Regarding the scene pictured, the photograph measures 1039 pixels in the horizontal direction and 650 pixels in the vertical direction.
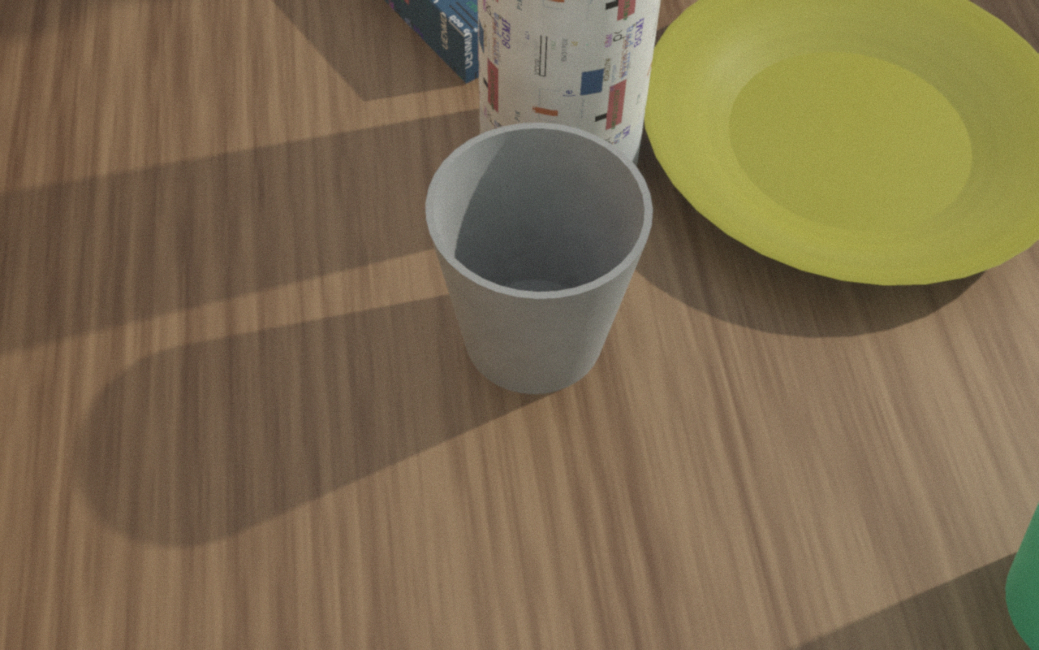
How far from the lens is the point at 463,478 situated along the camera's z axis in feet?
1.651

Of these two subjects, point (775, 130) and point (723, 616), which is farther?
point (775, 130)

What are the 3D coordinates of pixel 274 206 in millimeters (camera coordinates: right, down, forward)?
(-114, -55, 581)

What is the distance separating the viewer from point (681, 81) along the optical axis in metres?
0.609

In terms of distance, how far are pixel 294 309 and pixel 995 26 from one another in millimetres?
374

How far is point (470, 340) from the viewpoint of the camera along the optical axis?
50.7cm

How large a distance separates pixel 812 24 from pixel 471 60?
0.178m

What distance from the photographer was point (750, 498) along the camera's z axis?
500mm

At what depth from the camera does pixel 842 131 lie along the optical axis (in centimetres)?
60.8

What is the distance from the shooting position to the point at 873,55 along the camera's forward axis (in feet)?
2.091

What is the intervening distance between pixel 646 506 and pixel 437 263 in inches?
5.85

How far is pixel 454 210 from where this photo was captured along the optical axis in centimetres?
49.7

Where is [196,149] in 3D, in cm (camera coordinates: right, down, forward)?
(-15.6, -8.4, 60.0)

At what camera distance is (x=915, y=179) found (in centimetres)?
59.1

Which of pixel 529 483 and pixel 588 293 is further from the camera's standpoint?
pixel 529 483

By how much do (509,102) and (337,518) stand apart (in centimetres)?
18.9

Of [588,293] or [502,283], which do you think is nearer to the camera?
[588,293]
